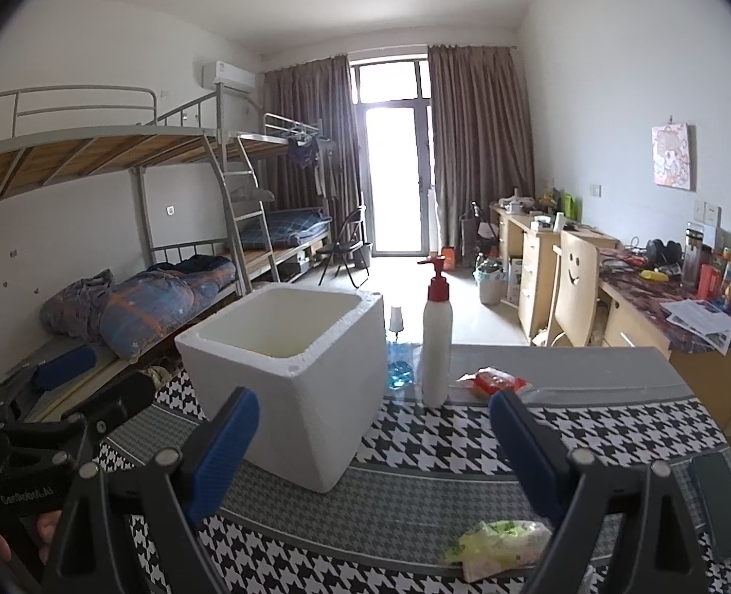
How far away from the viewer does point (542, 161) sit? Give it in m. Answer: 2.72
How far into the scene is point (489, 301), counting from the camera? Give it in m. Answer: 2.47
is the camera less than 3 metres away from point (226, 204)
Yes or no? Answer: Yes
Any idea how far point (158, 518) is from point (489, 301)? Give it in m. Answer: 2.65
